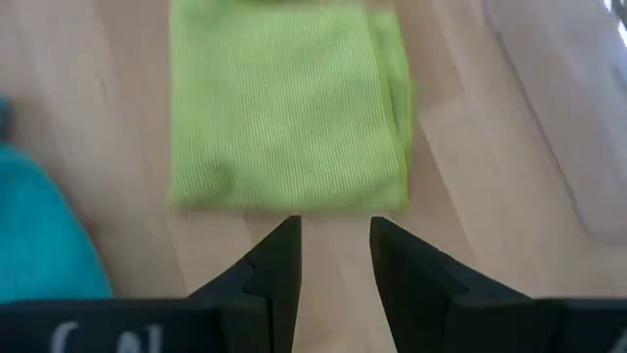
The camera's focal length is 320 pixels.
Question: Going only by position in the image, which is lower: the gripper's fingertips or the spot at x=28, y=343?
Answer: The spot at x=28, y=343 is lower in the image.

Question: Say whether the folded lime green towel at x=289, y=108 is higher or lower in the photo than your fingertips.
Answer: In the photo, the folded lime green towel at x=289, y=108 appears higher than the fingertips.

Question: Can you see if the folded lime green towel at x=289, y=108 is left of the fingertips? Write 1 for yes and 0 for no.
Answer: 1

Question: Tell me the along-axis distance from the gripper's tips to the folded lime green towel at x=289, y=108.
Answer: Estimated 0.122 m.

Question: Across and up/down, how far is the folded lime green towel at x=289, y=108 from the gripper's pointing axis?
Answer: The gripper should go 0.027 m left and 0.023 m up.

